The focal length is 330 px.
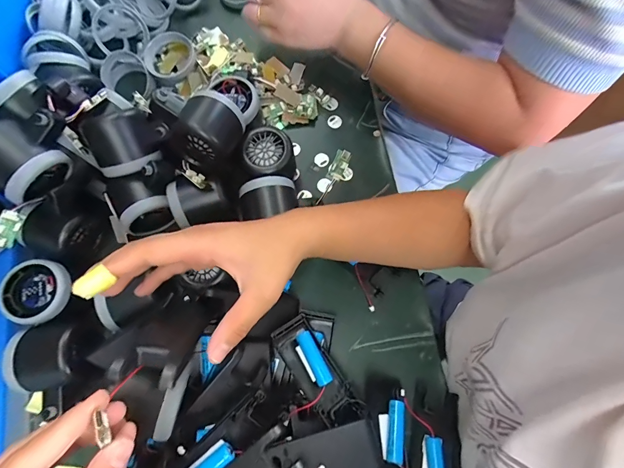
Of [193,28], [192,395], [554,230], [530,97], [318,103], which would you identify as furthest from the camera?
[193,28]

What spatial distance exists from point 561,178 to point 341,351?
0.240 meters

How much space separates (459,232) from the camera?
0.298 meters

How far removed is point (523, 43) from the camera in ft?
0.961

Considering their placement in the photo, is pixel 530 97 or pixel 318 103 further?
pixel 318 103

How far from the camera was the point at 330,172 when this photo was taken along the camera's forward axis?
0.326 m

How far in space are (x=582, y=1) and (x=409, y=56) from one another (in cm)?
13.6

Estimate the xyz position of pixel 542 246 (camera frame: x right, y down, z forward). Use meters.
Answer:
(0.165, 0.009, 0.235)

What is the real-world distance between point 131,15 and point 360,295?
42.9cm

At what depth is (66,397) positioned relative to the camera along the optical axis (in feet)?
0.964

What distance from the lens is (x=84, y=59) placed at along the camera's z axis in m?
0.382

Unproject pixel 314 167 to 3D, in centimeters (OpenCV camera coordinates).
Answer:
(0.3, -7.9, 38.4)

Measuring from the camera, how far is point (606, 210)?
198mm

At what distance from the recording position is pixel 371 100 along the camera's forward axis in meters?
0.400

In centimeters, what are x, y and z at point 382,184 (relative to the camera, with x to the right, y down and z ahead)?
(8.1, -5.7, 37.9)

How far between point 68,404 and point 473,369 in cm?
35.4

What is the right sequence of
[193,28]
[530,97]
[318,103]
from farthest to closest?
[193,28]
[318,103]
[530,97]

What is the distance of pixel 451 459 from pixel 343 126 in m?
0.363

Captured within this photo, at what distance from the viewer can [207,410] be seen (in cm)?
27.0

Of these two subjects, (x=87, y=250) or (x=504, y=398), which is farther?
(x=87, y=250)

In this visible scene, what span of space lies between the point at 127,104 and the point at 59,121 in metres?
0.076

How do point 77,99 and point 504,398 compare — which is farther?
point 77,99

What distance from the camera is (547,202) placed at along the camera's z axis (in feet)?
0.762
